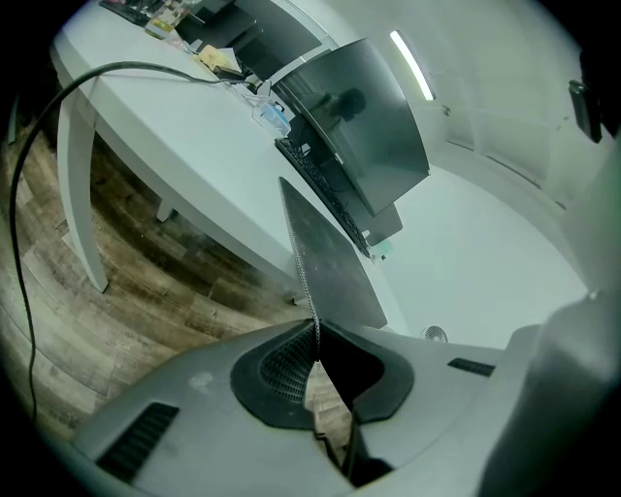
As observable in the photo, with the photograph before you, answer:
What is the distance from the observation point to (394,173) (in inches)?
20.08

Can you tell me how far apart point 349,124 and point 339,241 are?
412 millimetres

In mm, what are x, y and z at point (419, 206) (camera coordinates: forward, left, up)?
(1750, -1485, 581)

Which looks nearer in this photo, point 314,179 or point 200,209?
point 200,209

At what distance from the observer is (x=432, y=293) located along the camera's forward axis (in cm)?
111.4

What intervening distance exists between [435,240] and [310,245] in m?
1.839

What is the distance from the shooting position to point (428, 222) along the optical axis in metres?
1.541

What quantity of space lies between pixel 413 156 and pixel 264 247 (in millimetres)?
687

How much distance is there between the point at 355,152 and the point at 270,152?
0.356 m

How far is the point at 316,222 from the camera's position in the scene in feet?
0.694

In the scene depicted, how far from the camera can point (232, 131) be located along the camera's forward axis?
14.0cm

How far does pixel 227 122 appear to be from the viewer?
14.0 centimetres

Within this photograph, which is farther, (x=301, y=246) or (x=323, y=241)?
(x=323, y=241)

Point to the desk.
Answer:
(184, 135)

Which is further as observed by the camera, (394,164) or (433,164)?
(433,164)

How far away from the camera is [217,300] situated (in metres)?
0.693

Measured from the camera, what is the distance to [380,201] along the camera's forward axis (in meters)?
0.581

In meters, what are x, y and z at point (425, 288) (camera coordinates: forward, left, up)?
(1.177, -1.071, -0.392)
